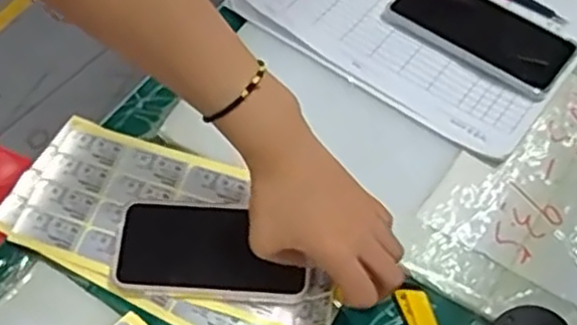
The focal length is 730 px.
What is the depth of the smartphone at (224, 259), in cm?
56.1
